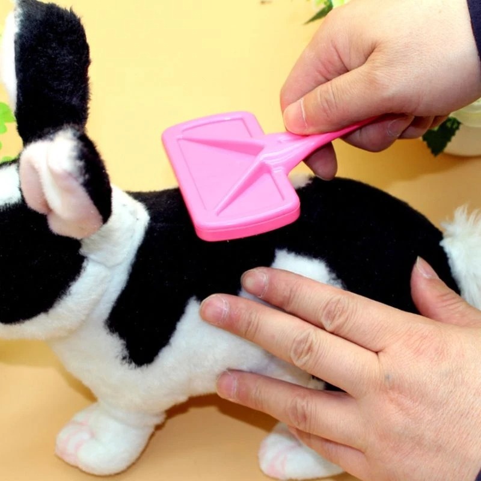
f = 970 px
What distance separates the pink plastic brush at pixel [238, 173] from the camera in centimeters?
~45.3 centimetres
